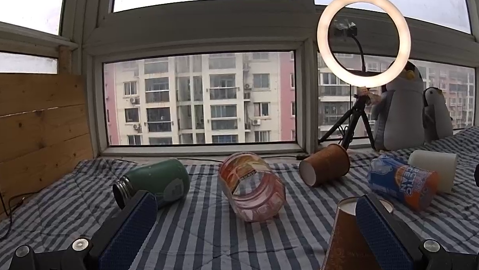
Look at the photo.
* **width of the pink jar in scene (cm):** 7.4
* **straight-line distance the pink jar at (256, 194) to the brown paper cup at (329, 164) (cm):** 18.6
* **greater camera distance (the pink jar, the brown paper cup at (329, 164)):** brown paper cup
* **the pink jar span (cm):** 11.8
